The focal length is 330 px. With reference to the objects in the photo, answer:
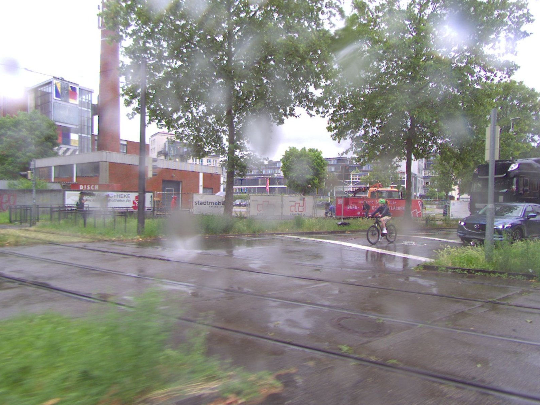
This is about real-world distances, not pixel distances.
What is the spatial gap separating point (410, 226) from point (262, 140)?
415 inches

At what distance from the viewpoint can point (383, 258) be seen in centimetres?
1264

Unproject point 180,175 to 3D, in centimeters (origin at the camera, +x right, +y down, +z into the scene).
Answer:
(-915, -264, 3347)

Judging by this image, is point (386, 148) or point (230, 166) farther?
point (386, 148)

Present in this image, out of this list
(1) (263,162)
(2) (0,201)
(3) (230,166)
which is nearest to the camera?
(3) (230,166)

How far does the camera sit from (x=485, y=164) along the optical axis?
8.34 meters

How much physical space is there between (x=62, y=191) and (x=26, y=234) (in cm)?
1132

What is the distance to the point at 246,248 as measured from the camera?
1573 cm

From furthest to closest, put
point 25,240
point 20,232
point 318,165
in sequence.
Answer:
point 318,165
point 20,232
point 25,240

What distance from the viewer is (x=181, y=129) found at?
21.8 meters

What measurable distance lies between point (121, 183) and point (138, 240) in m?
17.3

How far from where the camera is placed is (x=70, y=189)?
2189 centimetres

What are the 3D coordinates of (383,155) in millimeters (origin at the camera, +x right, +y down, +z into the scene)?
(7407, -2966, 22093)

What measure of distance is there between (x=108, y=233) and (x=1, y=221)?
32.4ft

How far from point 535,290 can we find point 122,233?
40.5 ft

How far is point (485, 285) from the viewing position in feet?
26.2

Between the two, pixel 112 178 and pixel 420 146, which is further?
pixel 112 178

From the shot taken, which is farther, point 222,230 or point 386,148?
point 386,148

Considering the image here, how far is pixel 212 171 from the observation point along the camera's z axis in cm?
3762

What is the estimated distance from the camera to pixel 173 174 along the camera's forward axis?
107 feet

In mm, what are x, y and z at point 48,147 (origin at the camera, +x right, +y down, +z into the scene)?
(-29224, -6911, 42402)

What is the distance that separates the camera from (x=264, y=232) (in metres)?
15.3

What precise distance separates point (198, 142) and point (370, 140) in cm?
1178
